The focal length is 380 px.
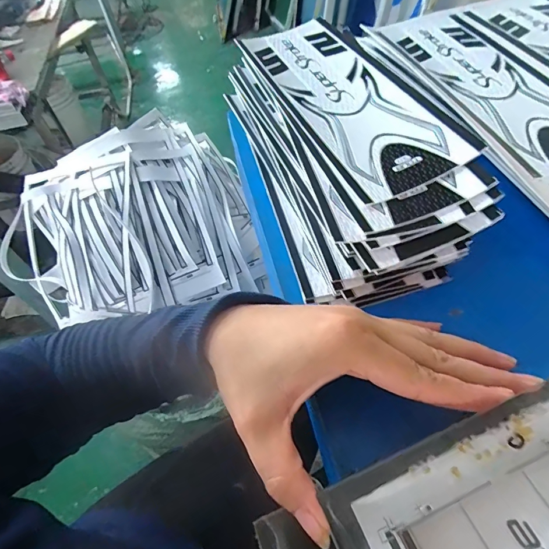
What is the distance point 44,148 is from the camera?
2297 mm

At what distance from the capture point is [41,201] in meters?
0.716

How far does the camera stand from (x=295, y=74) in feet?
1.173

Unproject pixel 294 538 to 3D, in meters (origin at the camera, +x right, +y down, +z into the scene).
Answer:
(0.009, 0.123, 0.178)

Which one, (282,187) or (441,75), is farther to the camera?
(441,75)

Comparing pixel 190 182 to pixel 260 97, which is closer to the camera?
pixel 260 97

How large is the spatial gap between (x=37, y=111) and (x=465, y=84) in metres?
1.501

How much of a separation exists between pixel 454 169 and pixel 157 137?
621mm

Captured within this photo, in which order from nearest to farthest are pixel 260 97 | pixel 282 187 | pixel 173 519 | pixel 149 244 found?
1. pixel 282 187
2. pixel 260 97
3. pixel 173 519
4. pixel 149 244

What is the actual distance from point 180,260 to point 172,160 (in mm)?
198

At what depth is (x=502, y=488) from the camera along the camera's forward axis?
170 mm

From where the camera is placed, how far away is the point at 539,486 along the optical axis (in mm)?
170

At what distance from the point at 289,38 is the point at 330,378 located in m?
0.366

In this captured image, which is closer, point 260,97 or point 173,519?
point 260,97

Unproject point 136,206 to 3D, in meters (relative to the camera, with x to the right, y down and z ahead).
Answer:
(-0.235, -0.117, 0.651)

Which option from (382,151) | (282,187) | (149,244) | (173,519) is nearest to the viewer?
(382,151)

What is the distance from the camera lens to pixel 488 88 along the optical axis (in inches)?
14.18

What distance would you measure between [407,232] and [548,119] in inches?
7.83

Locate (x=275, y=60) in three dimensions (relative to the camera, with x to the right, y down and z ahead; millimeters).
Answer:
(1, -213, 378)

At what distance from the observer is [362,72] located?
340 millimetres

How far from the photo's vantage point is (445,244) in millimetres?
243

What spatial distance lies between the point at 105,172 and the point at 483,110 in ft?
1.969

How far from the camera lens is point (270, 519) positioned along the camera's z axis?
182mm
